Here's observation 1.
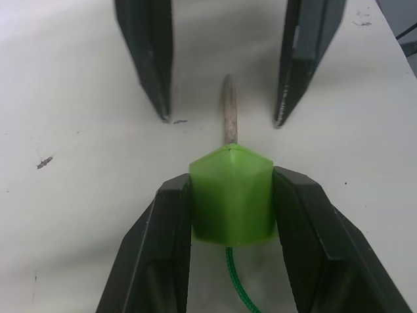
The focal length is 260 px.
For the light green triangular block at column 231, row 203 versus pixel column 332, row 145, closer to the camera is the light green triangular block at column 231, row 203.
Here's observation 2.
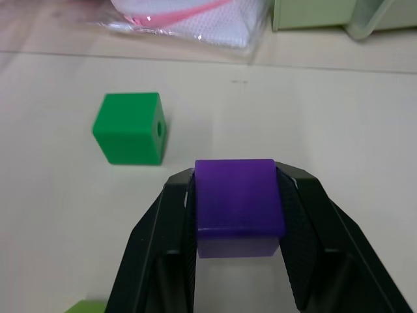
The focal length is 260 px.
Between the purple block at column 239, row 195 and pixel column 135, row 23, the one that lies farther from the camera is pixel column 135, row 23.
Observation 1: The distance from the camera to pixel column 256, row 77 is eleven centimetres.
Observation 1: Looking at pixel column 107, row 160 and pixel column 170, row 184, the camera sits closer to pixel column 170, row 184.
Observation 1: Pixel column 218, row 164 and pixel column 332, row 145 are five centimetres apart.
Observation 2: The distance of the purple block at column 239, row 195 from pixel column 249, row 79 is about thirteen centimetres.
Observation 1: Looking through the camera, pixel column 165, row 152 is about eleven centimetres away.
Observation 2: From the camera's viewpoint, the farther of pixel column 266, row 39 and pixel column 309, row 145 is pixel column 266, row 39.
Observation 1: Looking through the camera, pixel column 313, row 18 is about eight centimetres away.
